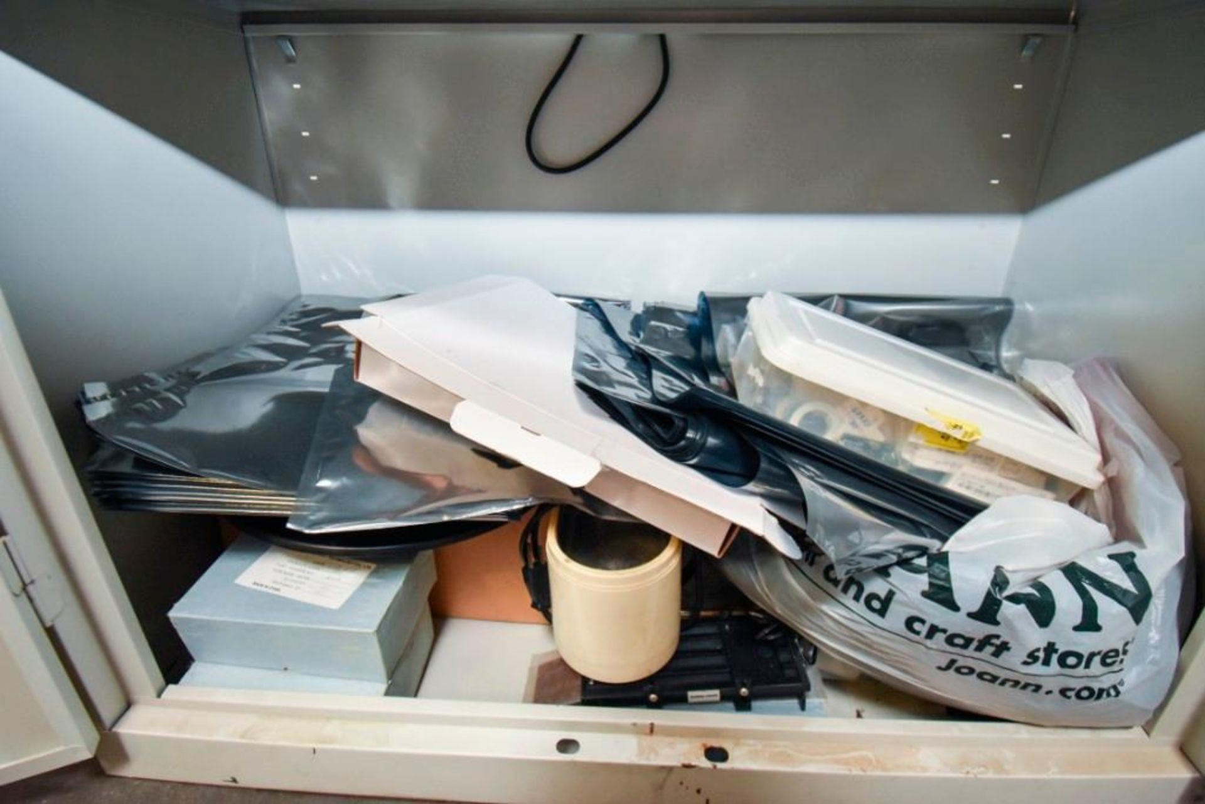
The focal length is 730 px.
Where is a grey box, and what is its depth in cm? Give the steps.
Position in the image: (301, 623)
Edges: (169, 616), (417, 619)
Span in the image = √((417 - 169)² + (619 - 616)²) = 248 px
Real span ≈ 22.9 cm
Depth = focal length × real span / span in the image = 730 × 22.9 / 248 = 67.4 cm
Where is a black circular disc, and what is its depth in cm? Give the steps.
Position in the image: (364, 538)
Edges: (231, 523), (504, 523)
Span in the image = 504 - 231 = 273 px
Real span ≈ 25.0 cm
Depth = focal length × real span / span in the image = 730 × 25.0 / 273 = 66.8 cm
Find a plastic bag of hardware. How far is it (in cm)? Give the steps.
Position in the image: (1011, 606)
Edges: (805, 636), (1185, 556)
Span in the image = √((1185 - 805)² + (636 - 556)²) = 388 px
Real span ≈ 31.7 cm
Depth = focal length × real span / span in the image = 730 × 31.7 / 388 = 59.6 cm
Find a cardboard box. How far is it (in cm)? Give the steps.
Position in the image: (540, 403)
Edges: (366, 305), (797, 555)
Span in the image = √((797 - 366)² + (555 - 305)²) = 498 px
Real span ≈ 40.7 cm
Depth = focal length × real span / span in the image = 730 × 40.7 / 498 = 59.7 cm
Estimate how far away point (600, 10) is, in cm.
82.6
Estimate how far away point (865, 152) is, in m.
0.894
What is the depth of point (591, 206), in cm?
95.1
